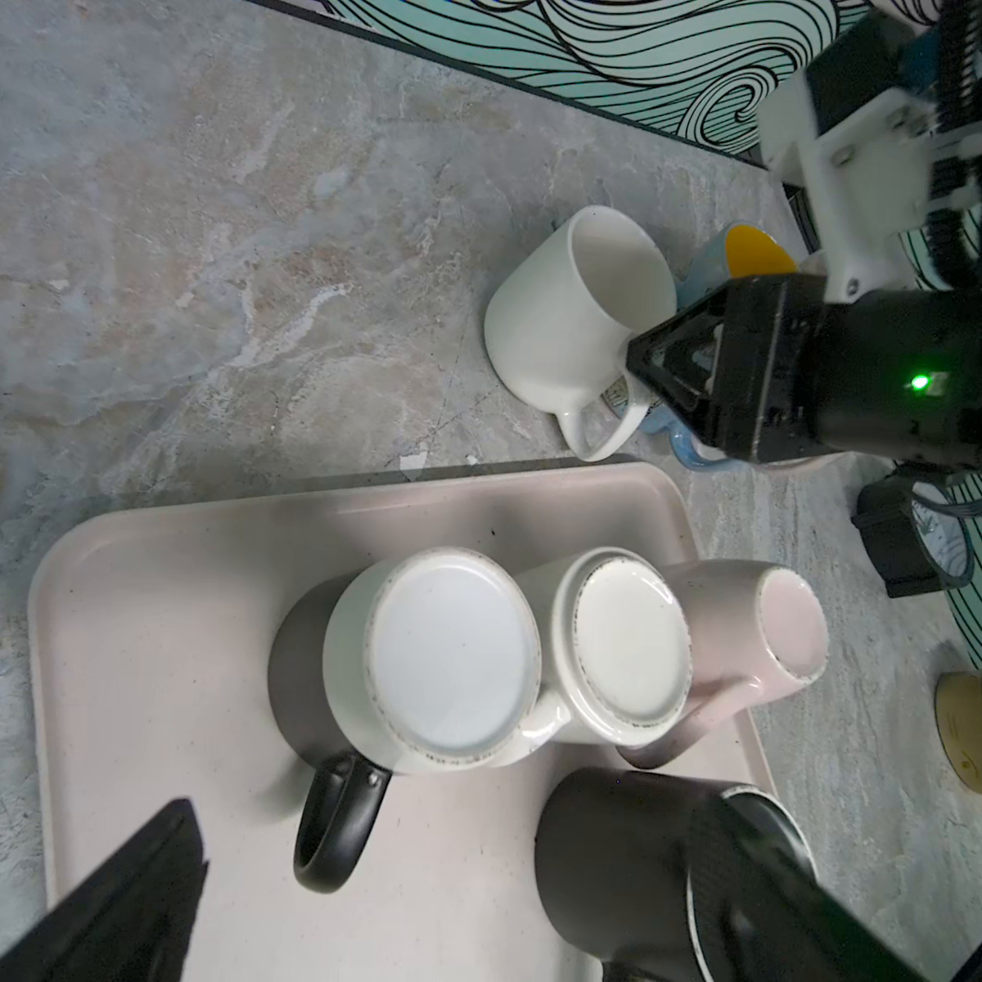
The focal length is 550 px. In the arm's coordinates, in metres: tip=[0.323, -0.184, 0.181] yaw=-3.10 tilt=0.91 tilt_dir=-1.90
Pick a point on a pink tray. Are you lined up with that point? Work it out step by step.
Pink tray: pixel (161, 595)
Going straight down, the gripper lands at: (270, 770)
Error right in the picture ≈ -0.053 m
Error up in the picture ≈ 0.067 m
Picture right, in the arm's axes = (cos(yaw), sin(yaw)) = (cos(-3.10), sin(-3.10)) = (-0.999, -0.042)
Picture up, in the arm's axes = (-sin(yaw), cos(yaw)) = (0.042, -0.999)
Move = error right × picture right + error up × picture up = -0.053 × (-0.999, -0.042) + 0.067 × (0.042, -0.999) = (0.056, -0.065) m
Target = tip + move = (0.323, -0.184) + (0.056, -0.065) = (0.379, -0.249) m
Distance to move = √(0.056² + (-0.065)²) = 0.086 m
Lined up (within 0.02 m)? 0.086 ≥ 0.02, so no
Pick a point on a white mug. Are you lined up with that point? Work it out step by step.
White mug: pixel (609, 615)
Going straight down, the gripper lands at: (270, 770)
Error right in the picture ≈ 0.127 m
Error up in the picture ≈ 0.058 m
Picture right, in the arm's axes = (cos(yaw), sin(yaw)) = (cos(-3.10), sin(-3.10)) = (-0.999, -0.042)
Picture up, in the arm's axes = (-sin(yaw), cos(yaw)) = (0.042, -0.999)
Move = error right × picture right + error up × picture up = 0.127 × (-0.999, -0.042) + 0.058 × (0.042, -0.999) = (-0.124, -0.063) m
Target = tip + move = (0.323, -0.184) + (-0.124, -0.063) = (0.199, -0.247) m
Distance to move = √((-0.124)² + (-0.063)²) = 0.139 m
Lined up (within 0.02 m)? 0.139 ≥ 0.02, so no
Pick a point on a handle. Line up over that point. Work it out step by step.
Handle: pixel (347, 792)
Going straight down, the gripper lands at: (270, 770)
Error right in the picture ≈ 0.017 m
Error up in the picture ≈ -0.004 m
Picture right, in the arm's axes = (cos(yaw), sin(yaw)) = (cos(-3.10), sin(-3.10)) = (-0.999, -0.042)
Picture up, in the arm's axes = (-sin(yaw), cos(yaw)) = (0.042, -0.999)
Move = error right × picture right + error up × picture up = 0.017 × (-0.999, -0.042) + (-0.004) × (0.042, -0.999) = (-0.017, 0.003) m
Target = tip + move = (0.323, -0.184) + (-0.017, 0.003) = (0.306, -0.181) m
Distance to move = √((-0.017)² + 0.003²) = 0.017 m
Lined up to begin with (within 0.02 m)? 0.017 < 0.02, so yes
